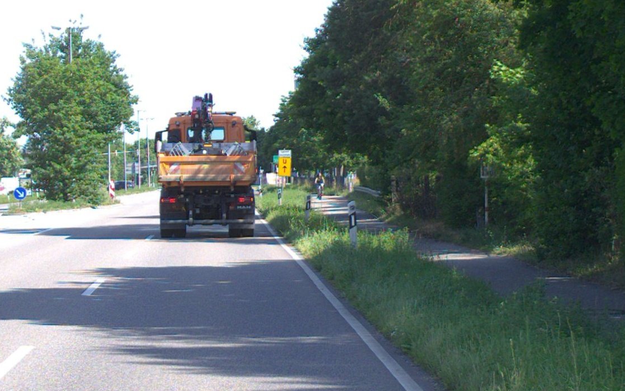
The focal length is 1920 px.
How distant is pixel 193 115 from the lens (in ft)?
176

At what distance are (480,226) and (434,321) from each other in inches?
1069

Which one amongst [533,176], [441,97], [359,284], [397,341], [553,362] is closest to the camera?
[553,362]

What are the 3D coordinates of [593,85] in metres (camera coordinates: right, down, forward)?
(4.54, -1.76, 31.21)

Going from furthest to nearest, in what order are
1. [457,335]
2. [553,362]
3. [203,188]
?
[203,188] → [457,335] → [553,362]

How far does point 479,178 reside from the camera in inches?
1800

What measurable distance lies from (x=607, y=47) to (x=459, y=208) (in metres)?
21.0

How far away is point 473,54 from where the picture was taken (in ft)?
147

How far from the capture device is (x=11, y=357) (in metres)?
15.8

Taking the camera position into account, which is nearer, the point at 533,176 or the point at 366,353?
the point at 366,353

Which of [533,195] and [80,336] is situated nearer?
[80,336]

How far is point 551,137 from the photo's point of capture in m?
32.5

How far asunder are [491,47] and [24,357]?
30.5 meters

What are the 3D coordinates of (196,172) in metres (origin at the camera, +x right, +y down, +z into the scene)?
(-2.92, -0.57, 48.27)

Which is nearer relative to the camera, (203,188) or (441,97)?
(441,97)

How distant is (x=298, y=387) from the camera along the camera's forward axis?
13.7m

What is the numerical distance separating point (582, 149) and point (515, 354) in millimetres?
19067

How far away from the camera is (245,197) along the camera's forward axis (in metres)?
49.2

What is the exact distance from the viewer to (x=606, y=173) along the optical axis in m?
29.7

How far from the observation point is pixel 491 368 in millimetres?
13081

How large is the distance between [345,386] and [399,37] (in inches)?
1526

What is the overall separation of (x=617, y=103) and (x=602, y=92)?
105 inches

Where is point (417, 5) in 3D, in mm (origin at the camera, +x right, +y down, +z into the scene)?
(2570, -4624, 47296)
